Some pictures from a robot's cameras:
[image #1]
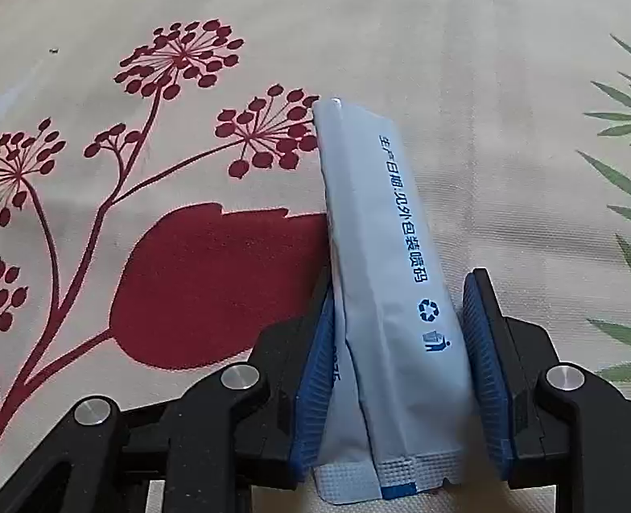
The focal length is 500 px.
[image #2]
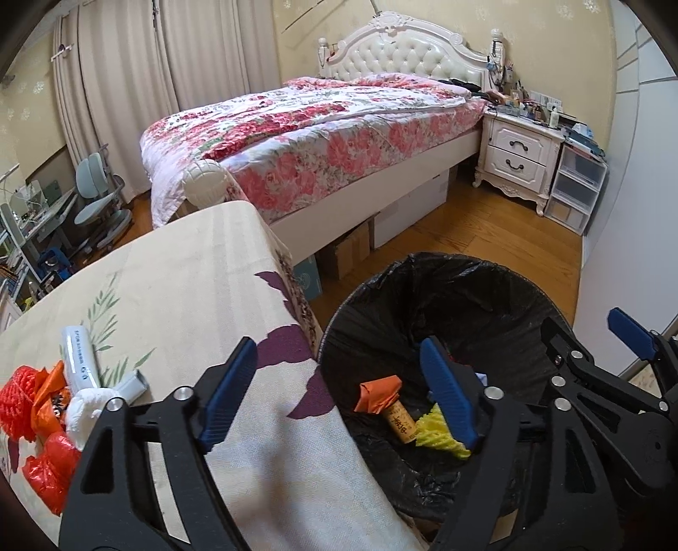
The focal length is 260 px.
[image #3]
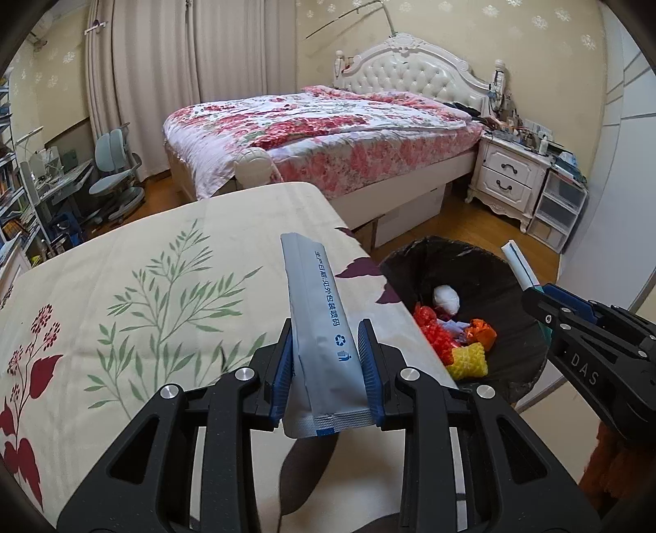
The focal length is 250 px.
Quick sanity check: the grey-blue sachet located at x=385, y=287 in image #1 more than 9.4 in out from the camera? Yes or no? no
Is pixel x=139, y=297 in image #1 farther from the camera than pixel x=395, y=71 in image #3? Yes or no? no
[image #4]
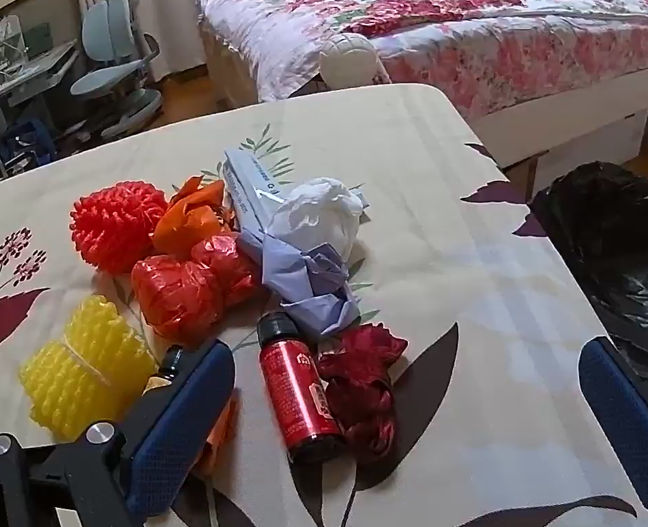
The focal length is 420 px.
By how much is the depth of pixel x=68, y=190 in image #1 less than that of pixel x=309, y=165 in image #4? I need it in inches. 6 in
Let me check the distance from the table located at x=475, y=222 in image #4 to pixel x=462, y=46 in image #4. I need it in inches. ~23 in
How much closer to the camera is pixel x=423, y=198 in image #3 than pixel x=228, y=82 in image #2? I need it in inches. 31 in
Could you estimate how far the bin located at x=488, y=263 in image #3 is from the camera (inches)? ~14 in
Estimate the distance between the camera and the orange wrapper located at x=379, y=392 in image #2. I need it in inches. ~9 in
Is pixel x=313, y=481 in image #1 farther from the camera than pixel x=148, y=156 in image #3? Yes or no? no
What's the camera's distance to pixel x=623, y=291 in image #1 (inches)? ~5 in
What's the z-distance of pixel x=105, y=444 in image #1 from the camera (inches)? ~3 in
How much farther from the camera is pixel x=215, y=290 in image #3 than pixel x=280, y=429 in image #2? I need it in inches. 4 in
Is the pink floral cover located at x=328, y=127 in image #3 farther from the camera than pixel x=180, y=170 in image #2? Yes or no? yes
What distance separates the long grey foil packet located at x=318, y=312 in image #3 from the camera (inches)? ~4 in
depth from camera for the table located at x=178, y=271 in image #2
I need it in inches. ~8 in
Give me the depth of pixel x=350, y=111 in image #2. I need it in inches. ~28 in
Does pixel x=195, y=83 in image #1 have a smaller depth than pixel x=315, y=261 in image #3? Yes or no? no
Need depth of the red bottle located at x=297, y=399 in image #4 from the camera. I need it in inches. ~6 in
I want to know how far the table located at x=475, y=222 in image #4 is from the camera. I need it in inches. ~10 in
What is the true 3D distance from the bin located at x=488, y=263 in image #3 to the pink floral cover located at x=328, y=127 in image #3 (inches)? ~25 in
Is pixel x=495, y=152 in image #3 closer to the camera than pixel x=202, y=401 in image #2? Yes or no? no
